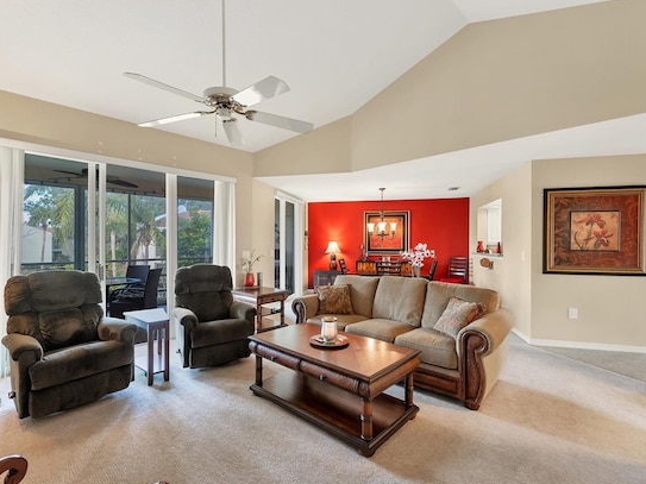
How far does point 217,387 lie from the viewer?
3.20 metres

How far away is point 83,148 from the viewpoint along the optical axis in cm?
380

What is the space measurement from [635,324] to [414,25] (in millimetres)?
4368

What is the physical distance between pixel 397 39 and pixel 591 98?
185cm

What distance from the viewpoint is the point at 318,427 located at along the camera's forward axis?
2.51m

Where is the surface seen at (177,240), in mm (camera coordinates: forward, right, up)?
(4853, -2060, 19)

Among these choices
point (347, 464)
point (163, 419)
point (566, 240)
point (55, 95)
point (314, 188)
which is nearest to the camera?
point (347, 464)

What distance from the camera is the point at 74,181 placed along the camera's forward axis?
3.87m

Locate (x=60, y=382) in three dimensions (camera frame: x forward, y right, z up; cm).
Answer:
(260, -201, -107)

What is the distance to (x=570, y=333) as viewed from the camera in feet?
14.6

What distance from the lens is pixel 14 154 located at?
340 cm

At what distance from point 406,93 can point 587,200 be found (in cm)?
266

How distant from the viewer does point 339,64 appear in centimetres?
374

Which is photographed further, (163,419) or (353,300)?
(353,300)

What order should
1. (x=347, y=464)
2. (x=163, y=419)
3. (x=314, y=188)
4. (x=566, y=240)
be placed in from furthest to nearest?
(x=314, y=188)
(x=566, y=240)
(x=163, y=419)
(x=347, y=464)

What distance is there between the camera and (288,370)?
3.45m

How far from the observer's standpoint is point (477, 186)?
258 inches

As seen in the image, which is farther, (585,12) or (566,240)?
(566,240)

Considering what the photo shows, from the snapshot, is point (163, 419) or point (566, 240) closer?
point (163, 419)

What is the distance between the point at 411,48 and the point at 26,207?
4.44m

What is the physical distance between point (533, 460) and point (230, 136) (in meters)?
3.09

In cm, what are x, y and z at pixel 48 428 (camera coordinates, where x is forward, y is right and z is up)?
(247, -199, -135)

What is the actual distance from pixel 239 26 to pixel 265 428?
3.23m
